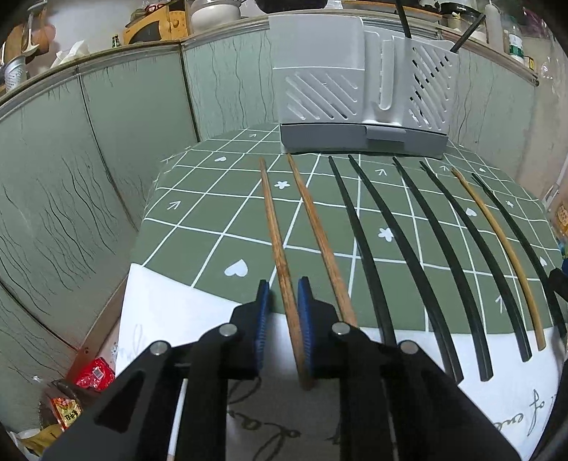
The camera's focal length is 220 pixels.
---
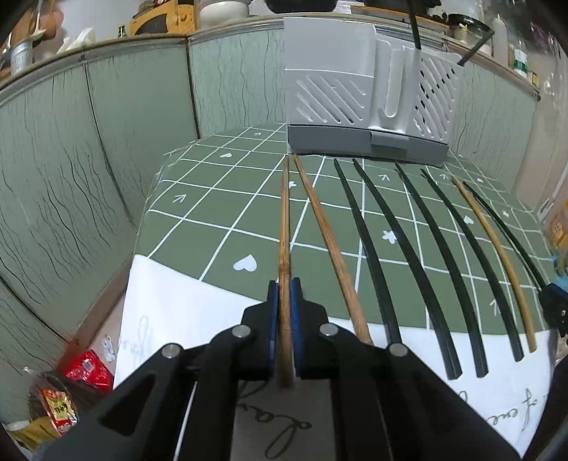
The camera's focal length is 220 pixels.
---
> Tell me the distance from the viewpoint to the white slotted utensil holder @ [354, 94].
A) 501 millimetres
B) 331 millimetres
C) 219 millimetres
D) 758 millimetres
C)
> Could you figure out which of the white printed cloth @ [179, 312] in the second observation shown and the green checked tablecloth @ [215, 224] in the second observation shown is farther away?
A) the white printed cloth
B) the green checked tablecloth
B)
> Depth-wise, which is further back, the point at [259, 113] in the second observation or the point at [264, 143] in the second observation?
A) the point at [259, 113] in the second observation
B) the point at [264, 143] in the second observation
A)
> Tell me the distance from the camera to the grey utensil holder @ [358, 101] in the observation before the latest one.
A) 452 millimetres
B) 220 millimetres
B)
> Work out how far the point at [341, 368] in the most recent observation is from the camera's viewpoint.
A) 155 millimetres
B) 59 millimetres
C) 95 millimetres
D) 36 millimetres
B)
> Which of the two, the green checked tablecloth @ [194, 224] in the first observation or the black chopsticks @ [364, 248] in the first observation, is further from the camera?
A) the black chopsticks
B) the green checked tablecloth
B)
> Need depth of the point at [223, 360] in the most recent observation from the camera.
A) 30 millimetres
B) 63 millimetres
B)
